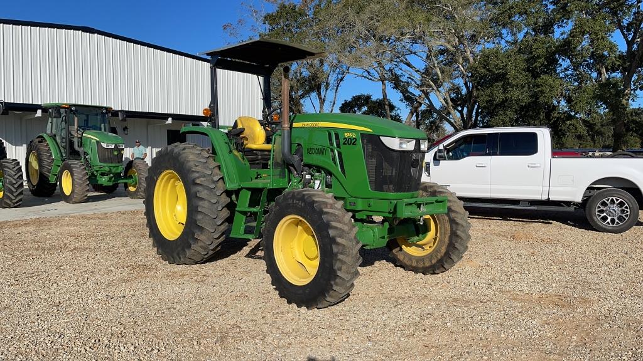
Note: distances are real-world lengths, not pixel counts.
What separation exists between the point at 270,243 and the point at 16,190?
366 inches

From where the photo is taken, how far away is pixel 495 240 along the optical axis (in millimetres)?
7938

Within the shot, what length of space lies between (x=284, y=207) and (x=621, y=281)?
3890 mm

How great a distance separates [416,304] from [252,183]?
2.16 meters

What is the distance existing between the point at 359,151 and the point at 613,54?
1725 centimetres

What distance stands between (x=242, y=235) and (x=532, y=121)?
18385 millimetres

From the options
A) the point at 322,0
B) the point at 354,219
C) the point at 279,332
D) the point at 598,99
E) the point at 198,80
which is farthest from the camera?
the point at 322,0

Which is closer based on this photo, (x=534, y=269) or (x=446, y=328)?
(x=446, y=328)

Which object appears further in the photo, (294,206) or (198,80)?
(198,80)

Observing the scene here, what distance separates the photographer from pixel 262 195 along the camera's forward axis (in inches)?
219

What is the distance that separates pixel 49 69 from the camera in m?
17.2

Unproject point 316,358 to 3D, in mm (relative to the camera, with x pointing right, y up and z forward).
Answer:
(-33, -1243, 3521)

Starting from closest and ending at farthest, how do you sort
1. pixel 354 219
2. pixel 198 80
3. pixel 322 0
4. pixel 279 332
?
pixel 279 332
pixel 354 219
pixel 198 80
pixel 322 0

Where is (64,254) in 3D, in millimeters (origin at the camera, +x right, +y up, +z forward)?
(-3437, -989, 6758)

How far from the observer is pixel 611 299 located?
4883 millimetres

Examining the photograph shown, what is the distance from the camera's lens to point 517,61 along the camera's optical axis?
20141 millimetres

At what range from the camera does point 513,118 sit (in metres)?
20.7

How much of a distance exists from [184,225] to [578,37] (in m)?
17.6

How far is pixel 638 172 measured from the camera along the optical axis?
859 centimetres

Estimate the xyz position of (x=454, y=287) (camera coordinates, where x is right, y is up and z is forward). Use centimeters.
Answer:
(138, -112, 525)

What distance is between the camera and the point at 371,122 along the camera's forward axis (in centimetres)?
489

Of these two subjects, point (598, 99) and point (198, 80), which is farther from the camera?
point (198, 80)

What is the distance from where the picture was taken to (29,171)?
13.8 metres
